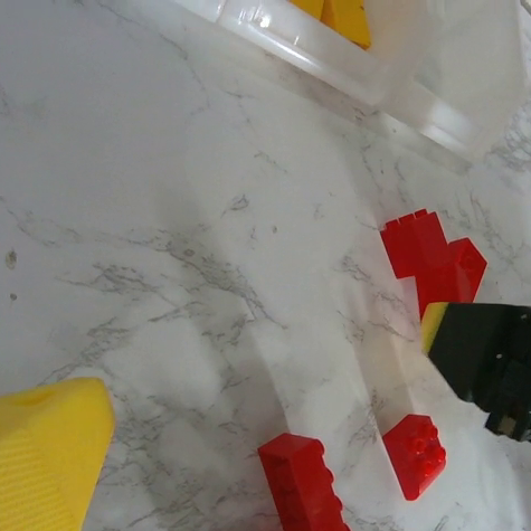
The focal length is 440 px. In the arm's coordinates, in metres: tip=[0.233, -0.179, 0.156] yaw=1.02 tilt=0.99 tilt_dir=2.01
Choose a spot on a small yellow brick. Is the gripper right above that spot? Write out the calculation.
Small yellow brick: pixel (343, 16)
Going straight down, the gripper lands at: (132, 388)
Error right in the picture ≈ 0.096 m
Error up in the picture ≈ 0.245 m
Picture right, in the arm's axes = (cos(yaw), sin(yaw)) = (cos(1.02), sin(1.02)) = (0.523, 0.852)
Picture up, in the arm's axes = (-sin(yaw), cos(yaw)) = (-0.852, 0.523)
Move = error right · picture right + error up · picture up = 0.096 · (0.523, 0.852) + 0.245 · (-0.852, 0.523) = (-0.159, 0.210) m
Goal = tip + move = (0.233, -0.179) + (-0.159, 0.210) = (0.074, 0.031) m
Length of the move = √((-0.159)² + 0.210²) = 0.263 m
Lined up (within 0.02 m)? 0.263 ≥ 0.02, so no
